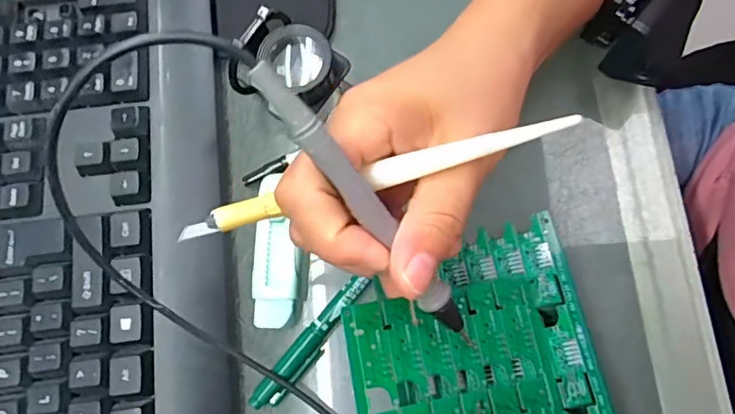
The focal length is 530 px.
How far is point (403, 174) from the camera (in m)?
0.188
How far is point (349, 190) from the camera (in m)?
0.182
